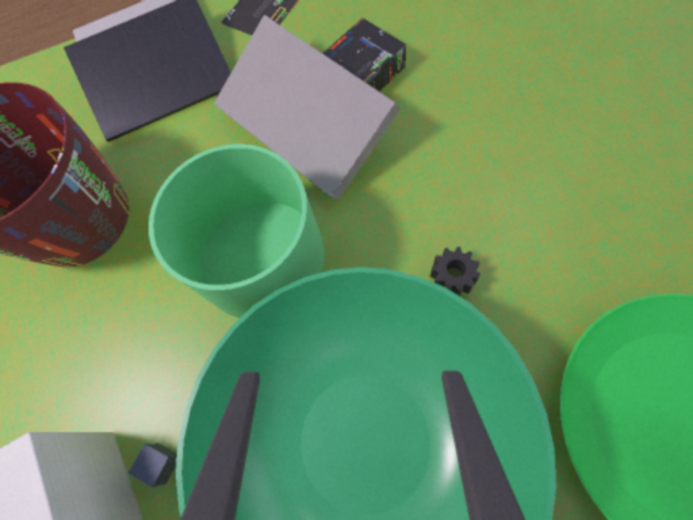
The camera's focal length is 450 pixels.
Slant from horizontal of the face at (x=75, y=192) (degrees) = 85
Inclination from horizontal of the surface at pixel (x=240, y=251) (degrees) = 0
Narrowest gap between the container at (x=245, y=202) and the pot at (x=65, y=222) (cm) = 5.6
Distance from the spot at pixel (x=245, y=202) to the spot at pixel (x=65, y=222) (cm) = 12.0
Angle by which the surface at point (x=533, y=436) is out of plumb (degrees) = 21
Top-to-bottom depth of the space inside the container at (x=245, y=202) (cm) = 7.2
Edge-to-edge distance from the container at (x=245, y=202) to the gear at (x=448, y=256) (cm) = 7.7
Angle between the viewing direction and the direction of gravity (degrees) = 21
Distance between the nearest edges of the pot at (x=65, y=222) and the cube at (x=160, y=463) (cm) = 14.4
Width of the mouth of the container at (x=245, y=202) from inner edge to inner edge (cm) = 9.1
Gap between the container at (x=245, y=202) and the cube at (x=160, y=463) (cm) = 9.5
